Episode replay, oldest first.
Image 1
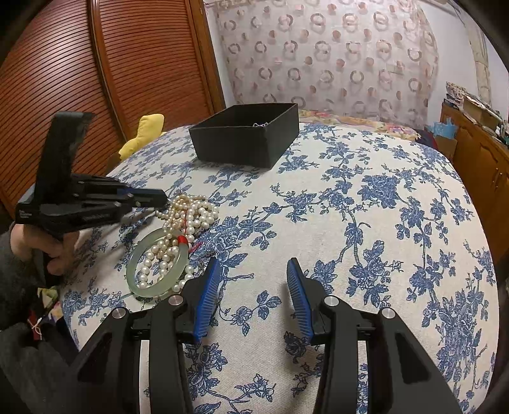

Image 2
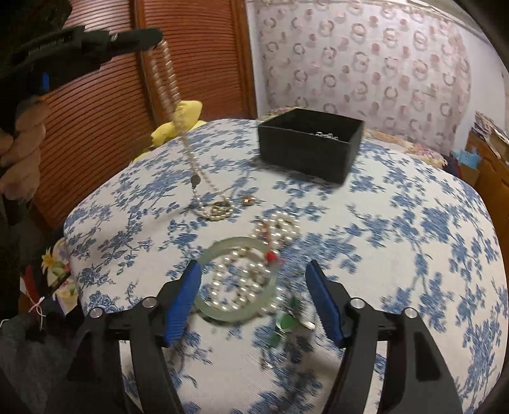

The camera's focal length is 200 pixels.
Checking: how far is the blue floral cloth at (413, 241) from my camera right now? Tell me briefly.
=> Somewhere near 0.149 meters.
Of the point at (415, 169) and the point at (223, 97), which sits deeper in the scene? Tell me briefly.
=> My answer is the point at (223, 97).
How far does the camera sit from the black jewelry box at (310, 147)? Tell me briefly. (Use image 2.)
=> It's about 0.220 meters away.
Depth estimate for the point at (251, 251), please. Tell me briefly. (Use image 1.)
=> Maybe 0.158 meters.
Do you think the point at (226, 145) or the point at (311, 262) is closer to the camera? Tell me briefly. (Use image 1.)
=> It's the point at (311, 262).
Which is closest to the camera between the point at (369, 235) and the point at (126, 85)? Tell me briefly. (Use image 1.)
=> The point at (369, 235), I think.
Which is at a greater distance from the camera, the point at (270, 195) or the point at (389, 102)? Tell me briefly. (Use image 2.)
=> The point at (389, 102) is the more distant one.
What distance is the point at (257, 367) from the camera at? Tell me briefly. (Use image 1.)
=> Roughly 0.092 meters from the viewpoint.
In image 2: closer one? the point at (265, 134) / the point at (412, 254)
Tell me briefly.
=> Pretty sure it's the point at (412, 254).
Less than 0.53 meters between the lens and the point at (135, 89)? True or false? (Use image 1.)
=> False
